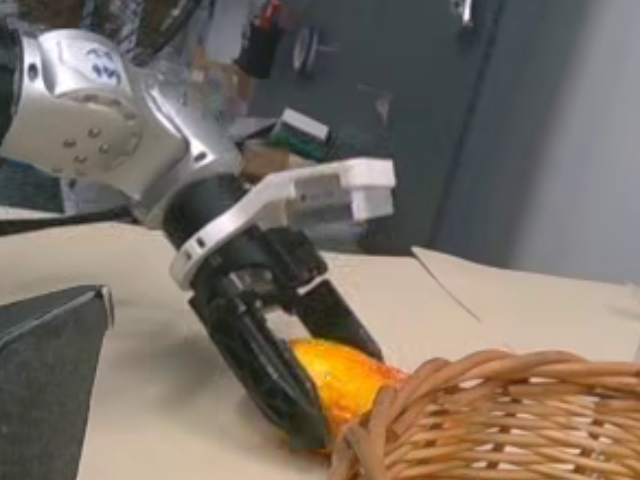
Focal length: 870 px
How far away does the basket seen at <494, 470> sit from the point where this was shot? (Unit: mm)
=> about 307 mm
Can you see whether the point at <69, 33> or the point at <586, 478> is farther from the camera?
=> the point at <69, 33>
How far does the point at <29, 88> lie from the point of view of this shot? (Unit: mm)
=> about 372 mm
